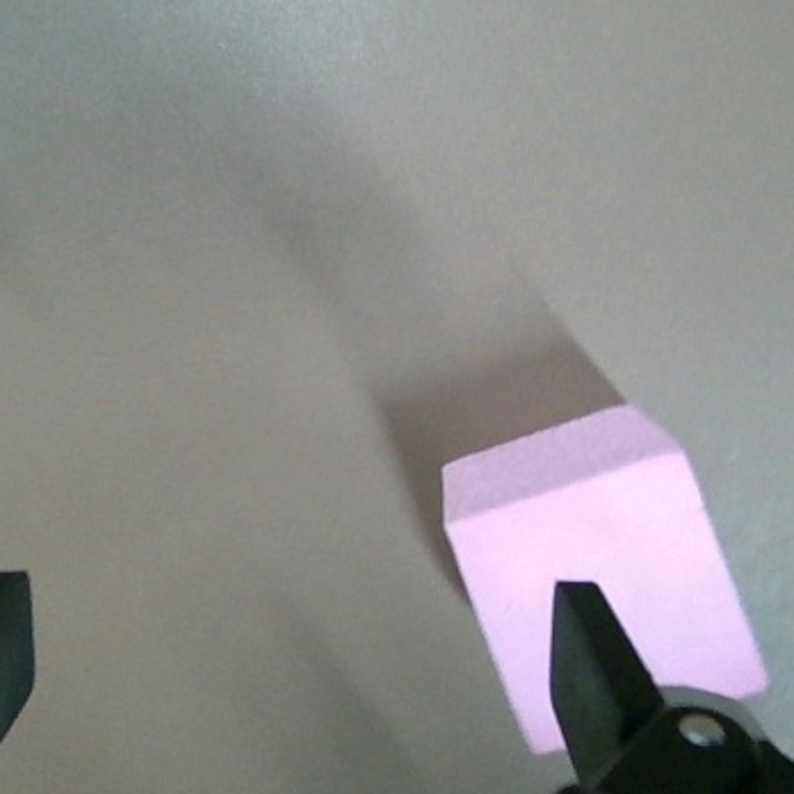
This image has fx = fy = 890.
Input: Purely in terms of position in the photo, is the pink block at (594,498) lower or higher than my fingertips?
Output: In the photo, the pink block at (594,498) appears higher than the fingertips.
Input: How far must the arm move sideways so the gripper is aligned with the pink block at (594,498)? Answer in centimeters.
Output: 6.9cm to the right or so.
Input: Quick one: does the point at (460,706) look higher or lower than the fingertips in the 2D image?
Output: The point at (460,706) is lower in the 2D image.
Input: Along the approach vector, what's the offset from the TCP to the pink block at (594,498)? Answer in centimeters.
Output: 4.8cm or so.
